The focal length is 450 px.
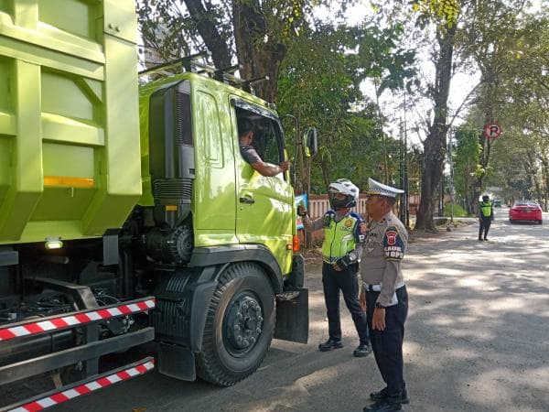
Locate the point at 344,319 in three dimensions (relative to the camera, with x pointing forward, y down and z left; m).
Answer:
(5.77, 1.45, -0.89)

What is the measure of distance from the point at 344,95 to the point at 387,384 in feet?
26.8

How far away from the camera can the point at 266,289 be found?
13.4ft

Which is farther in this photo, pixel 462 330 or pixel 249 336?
pixel 462 330

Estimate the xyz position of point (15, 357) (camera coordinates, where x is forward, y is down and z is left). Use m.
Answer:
(2.53, 0.84, 1.44)

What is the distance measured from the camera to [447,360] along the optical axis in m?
4.35

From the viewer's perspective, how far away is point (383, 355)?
3279mm

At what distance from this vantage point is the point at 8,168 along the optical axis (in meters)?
2.30

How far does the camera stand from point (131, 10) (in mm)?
2863

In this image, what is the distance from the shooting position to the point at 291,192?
15.4 ft

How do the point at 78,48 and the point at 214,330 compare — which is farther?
the point at 214,330

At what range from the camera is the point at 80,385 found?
2.68m

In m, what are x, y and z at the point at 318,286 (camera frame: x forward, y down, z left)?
(7.91, 1.40, -0.77)

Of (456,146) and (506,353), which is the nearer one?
(506,353)

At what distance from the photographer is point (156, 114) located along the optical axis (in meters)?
3.57

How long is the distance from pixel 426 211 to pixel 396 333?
15.4m

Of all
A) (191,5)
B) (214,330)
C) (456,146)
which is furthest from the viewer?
(456,146)

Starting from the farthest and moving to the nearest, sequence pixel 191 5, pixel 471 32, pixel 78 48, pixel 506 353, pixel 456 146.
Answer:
pixel 456 146 > pixel 471 32 > pixel 191 5 > pixel 506 353 > pixel 78 48

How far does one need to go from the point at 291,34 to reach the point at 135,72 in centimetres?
525

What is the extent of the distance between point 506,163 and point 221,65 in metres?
54.3

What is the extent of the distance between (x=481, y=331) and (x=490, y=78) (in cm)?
1551

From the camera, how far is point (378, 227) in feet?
11.2

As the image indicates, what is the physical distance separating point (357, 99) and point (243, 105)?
9.81 meters
